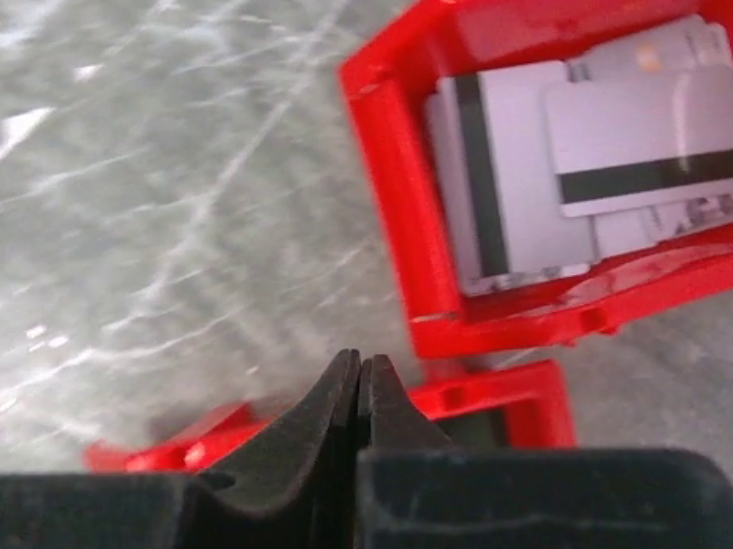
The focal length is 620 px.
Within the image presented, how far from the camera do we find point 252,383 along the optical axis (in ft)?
0.902

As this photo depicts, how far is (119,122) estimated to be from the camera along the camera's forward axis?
0.279 metres

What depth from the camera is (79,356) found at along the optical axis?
27.7 cm

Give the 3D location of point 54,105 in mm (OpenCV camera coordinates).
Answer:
(-138, -75, 280)

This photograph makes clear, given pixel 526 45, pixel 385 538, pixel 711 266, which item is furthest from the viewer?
pixel 526 45

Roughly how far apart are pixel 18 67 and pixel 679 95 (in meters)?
0.289

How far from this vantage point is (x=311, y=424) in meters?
0.099

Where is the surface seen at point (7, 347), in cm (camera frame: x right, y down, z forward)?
(-15.9, 3.2, 27.9)

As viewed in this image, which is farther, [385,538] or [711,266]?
[711,266]

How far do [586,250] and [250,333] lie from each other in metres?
0.149

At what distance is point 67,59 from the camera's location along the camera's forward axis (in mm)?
280

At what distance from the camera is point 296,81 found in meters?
0.277

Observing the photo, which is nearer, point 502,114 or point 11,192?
point 502,114

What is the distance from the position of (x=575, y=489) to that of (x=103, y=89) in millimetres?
289

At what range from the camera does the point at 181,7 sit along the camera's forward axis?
27.9 cm

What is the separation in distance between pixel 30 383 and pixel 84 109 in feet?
0.406

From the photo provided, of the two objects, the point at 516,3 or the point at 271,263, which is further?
the point at 271,263

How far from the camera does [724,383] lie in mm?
269

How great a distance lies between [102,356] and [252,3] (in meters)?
0.170

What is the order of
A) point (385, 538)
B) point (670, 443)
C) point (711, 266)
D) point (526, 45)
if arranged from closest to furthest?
point (385, 538) → point (711, 266) → point (526, 45) → point (670, 443)

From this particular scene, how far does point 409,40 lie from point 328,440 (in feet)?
0.535

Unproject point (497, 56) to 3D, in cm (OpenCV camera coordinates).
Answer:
(5.3, -8.7, 24.9)

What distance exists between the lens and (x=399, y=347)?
0.896 ft
